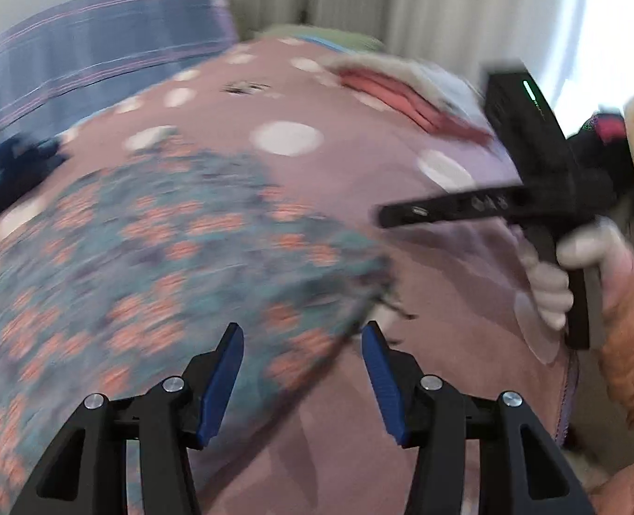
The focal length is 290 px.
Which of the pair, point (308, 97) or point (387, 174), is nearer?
point (387, 174)

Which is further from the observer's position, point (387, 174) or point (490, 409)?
point (387, 174)

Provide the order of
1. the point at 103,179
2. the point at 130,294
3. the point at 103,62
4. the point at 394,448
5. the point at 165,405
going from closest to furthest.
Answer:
the point at 165,405
the point at 394,448
the point at 130,294
the point at 103,179
the point at 103,62

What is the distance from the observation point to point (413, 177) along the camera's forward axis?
280mm

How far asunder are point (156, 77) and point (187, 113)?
24.84 inches

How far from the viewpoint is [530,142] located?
0.126 m

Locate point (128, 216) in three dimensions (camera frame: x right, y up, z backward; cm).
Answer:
(-15.8, 3.4, -20.1)

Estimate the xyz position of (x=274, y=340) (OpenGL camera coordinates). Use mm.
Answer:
(-24, -47, -158)

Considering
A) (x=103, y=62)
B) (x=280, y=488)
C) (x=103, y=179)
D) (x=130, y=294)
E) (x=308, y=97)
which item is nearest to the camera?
(x=280, y=488)

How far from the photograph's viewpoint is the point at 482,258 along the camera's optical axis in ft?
0.758

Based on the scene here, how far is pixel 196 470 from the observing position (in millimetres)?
98

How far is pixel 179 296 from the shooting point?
0.542 ft

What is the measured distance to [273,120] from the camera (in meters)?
0.324

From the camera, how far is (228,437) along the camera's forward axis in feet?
0.368

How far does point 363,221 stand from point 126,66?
3.237ft

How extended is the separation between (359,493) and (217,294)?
0.144m

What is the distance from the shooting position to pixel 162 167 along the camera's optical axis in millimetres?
247

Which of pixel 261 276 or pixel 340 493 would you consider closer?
pixel 340 493

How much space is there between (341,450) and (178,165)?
0.895ft

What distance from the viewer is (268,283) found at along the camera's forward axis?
18.2 cm

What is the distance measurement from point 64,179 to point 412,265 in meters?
0.390

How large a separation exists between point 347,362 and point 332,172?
0.178 metres

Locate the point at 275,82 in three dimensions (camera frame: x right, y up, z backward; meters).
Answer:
(-0.090, 0.397, -0.556)
